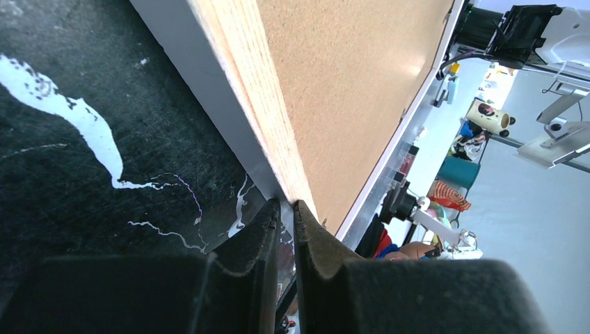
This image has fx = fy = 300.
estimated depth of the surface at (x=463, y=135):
2.7 meters
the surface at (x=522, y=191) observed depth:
2.6 meters
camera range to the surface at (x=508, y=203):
2.6 meters
